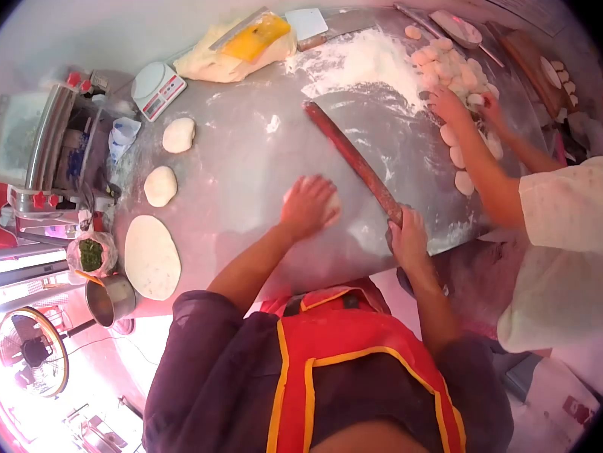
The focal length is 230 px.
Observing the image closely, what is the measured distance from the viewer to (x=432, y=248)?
501mm

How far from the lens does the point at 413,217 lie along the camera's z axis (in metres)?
0.449

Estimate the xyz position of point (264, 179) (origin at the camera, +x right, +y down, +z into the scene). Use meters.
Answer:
(-0.083, -0.106, 0.513)

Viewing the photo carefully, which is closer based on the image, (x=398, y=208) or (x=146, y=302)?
(x=398, y=208)

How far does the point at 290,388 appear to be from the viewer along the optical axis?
168 mm

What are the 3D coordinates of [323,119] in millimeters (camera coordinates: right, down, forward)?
(51, -235, 469)

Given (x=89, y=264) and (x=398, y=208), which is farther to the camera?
(x=89, y=264)

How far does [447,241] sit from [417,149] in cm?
24.0

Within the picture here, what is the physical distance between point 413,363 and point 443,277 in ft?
1.715

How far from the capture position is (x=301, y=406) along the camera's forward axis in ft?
0.491

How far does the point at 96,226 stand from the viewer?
1.658 feet

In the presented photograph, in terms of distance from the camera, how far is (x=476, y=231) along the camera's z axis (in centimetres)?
49.6

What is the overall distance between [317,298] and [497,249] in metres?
0.485

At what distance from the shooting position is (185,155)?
523 mm

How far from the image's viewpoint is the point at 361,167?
18.63 inches

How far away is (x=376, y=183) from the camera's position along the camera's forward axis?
47.0 cm

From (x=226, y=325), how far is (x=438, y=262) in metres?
0.708

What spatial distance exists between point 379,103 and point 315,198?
0.302 metres

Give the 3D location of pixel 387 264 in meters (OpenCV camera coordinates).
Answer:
(0.231, 0.102, 0.585)

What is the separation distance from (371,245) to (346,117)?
307 millimetres
